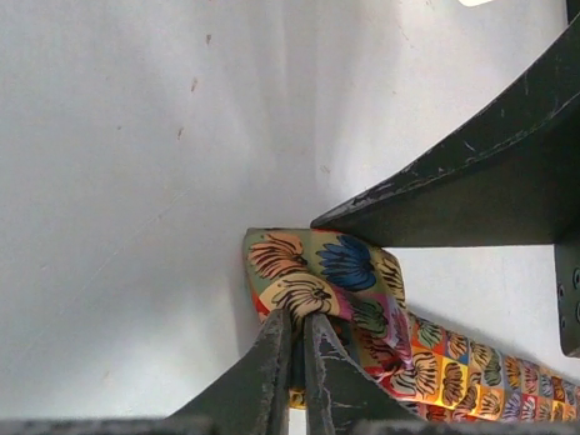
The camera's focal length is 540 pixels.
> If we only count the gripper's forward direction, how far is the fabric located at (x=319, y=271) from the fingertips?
1.8cm
